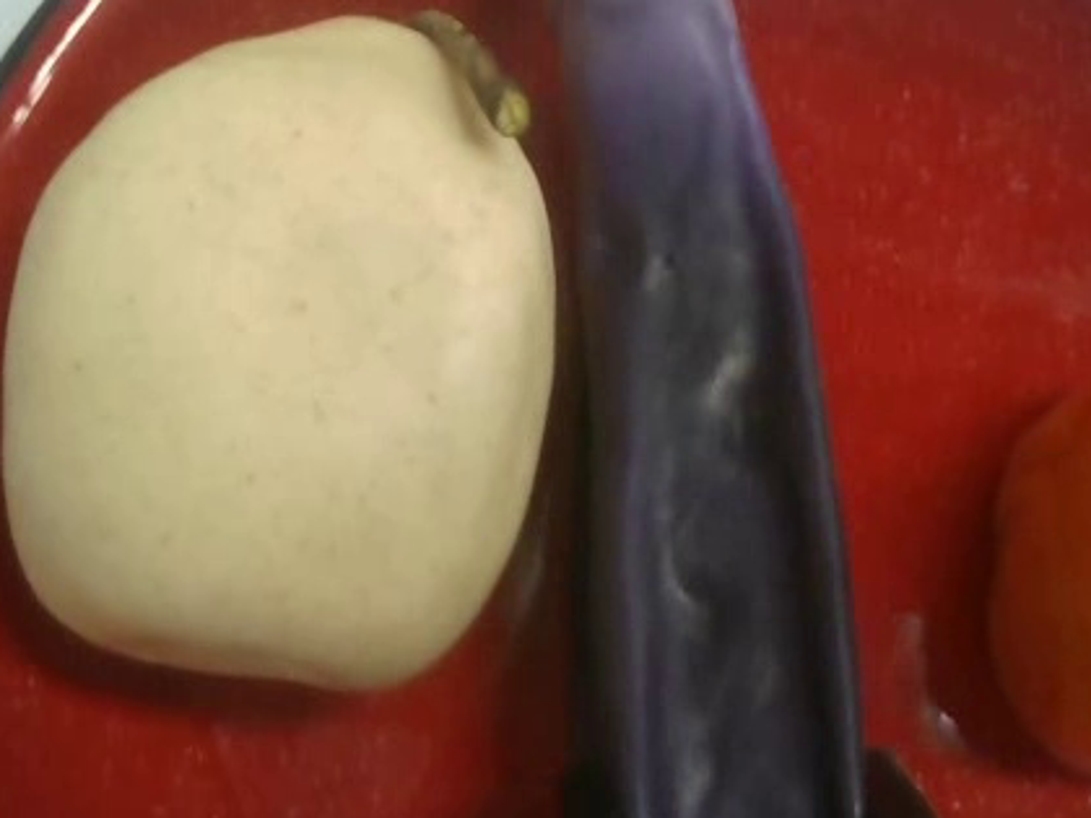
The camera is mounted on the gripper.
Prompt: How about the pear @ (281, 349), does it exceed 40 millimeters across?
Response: Yes

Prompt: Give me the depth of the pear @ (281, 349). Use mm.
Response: 173

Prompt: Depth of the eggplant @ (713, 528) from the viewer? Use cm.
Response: 17.3

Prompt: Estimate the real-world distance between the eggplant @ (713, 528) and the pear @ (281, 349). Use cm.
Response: 5.1

